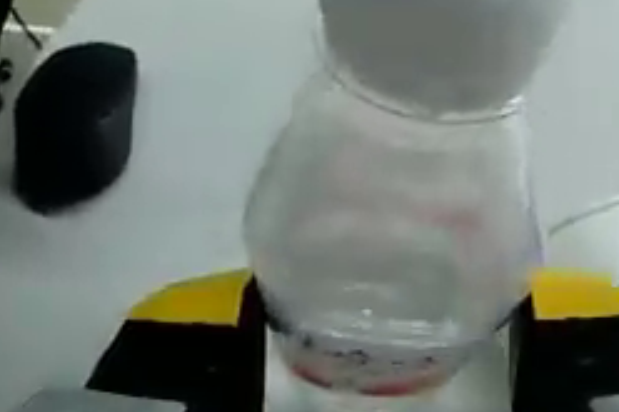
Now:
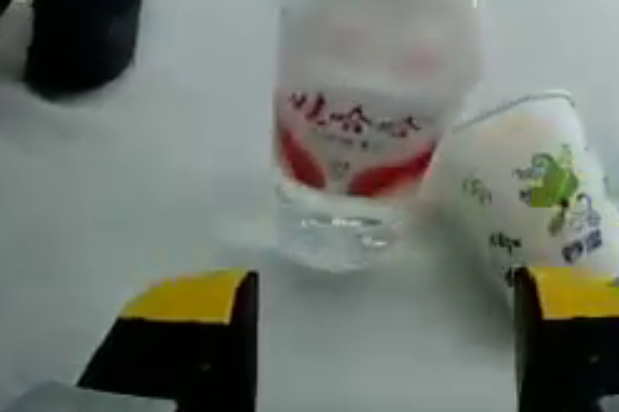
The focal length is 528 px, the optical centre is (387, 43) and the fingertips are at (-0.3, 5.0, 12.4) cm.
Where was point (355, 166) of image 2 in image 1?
[361, 381]
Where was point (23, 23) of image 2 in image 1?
[8, 125]
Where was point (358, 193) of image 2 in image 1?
[372, 394]
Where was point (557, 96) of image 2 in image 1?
[617, 204]
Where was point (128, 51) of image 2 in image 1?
[123, 148]
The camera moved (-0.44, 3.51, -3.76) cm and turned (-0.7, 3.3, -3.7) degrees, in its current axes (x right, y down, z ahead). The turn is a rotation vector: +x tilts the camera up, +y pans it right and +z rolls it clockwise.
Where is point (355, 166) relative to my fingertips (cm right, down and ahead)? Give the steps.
In image 1: (361, 381)
Lens distortion: too large to triangulate
Depth by eye ≈ 14.1 cm
Right of the camera = (x − centre x) × depth ÷ focal length = (355 − 387) × 14.1 ÷ 528 = -0.9 cm
Down from the camera = (y − centre y) × depth ÷ focal length = (166 − 43) × 14.1 ÷ 528 = 3.3 cm
Offset = (right, down, depth) − fingertips = (-0.9, 3.3, 14.1) − (-0.3, 5.0, 12.4) = (-0.6, -1.7, 1.7) cm
Would closing now pinch that exact spot? no
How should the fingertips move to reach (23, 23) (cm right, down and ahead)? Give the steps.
In image 1: (8, 125)
Lens distortion: too large to triangulate
Depth by eye ≈ 25.6 cm
Right of the camera ≈ -21.4 cm
Down from the camera ≈ -1.2 cm
Offset = (right, down, depth) − fingertips = (-21.4, -1.2, 25.6) − (-0.3, 5.0, 12.4) = (-21.1, -6.2, 13.2) cm
Would closing now pinch that exact spot? no
